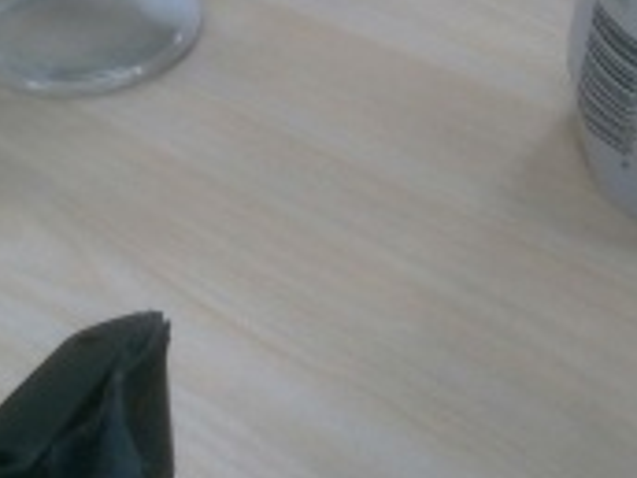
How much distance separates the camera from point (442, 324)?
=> roughly 186 mm
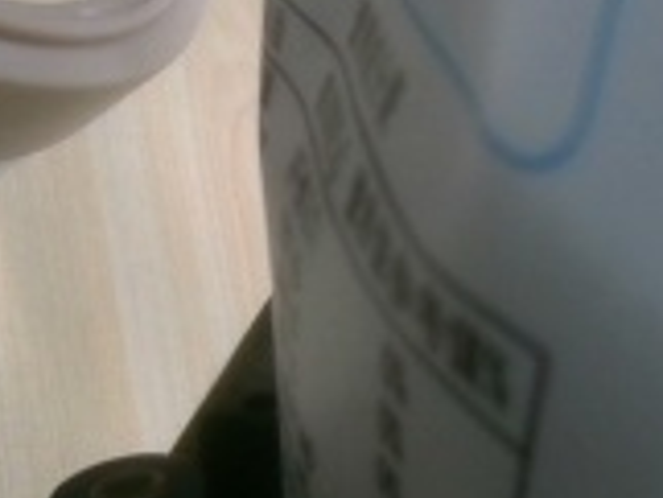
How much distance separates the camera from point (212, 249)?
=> roughly 238 mm
